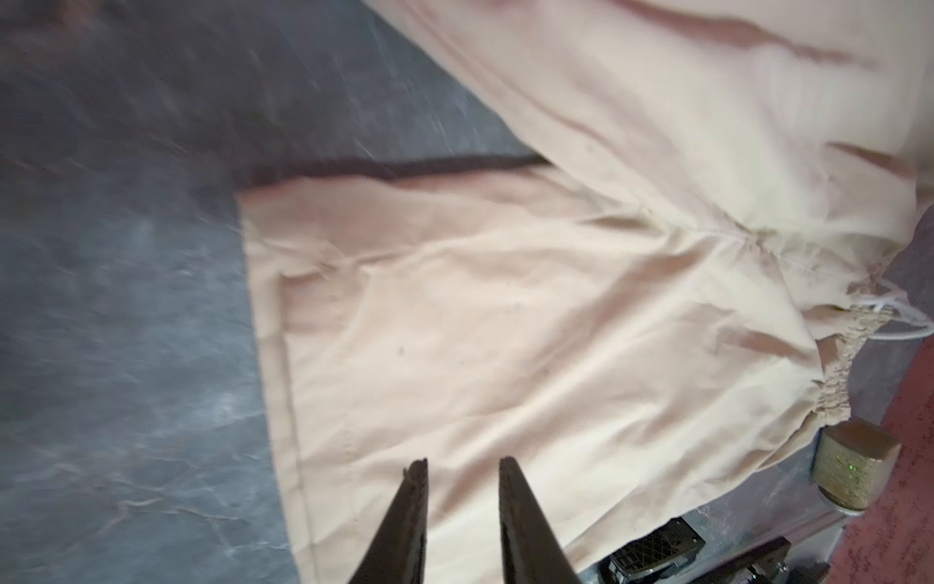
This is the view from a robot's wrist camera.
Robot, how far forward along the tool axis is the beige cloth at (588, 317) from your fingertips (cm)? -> ~10.9 cm
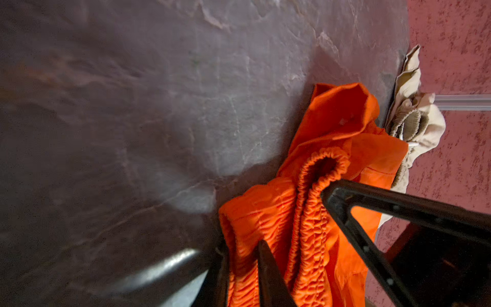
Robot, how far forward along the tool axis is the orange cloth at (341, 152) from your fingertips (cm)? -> ~2.6 cm
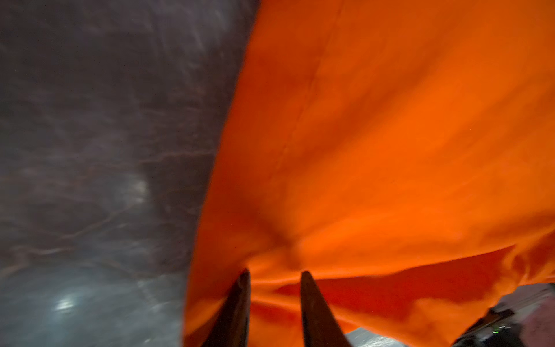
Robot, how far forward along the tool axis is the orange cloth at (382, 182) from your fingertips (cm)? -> ~1.2 cm
